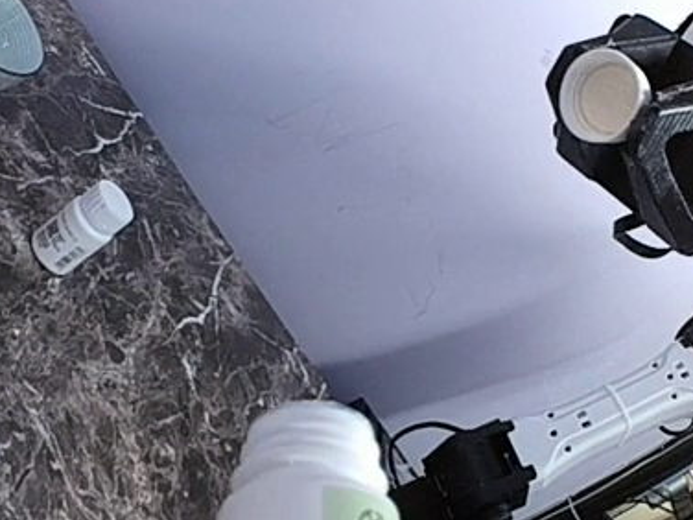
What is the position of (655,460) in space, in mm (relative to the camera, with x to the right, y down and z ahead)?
(411, 261, 742)

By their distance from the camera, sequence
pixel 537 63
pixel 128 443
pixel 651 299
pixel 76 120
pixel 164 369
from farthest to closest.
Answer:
pixel 651 299
pixel 537 63
pixel 76 120
pixel 164 369
pixel 128 443

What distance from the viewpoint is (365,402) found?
754 mm

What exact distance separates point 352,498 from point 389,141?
62.2 centimetres

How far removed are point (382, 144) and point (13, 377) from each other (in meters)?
0.492

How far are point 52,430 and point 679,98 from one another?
11.55 inches

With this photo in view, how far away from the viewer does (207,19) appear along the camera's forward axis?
66.1 cm

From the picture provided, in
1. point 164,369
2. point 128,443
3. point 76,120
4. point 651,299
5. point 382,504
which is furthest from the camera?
point 651,299

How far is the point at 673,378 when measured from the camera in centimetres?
51.6

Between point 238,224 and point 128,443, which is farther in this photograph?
point 238,224

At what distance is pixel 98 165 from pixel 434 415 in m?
0.497

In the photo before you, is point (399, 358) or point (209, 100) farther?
point (399, 358)

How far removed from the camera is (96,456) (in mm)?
296

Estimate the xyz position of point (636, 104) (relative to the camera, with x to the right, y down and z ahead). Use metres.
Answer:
(0.080, -0.042, 0.159)

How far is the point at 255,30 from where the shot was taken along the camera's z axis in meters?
0.662

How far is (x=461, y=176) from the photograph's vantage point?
0.687m

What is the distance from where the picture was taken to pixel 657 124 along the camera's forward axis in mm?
157

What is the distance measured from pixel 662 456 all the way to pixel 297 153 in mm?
607

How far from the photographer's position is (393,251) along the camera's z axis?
712mm

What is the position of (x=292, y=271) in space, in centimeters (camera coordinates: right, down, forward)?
(-6.2, 1.4, 72.5)

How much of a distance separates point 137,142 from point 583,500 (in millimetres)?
691

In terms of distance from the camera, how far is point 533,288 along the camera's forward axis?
712 mm

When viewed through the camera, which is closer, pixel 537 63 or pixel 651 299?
pixel 537 63
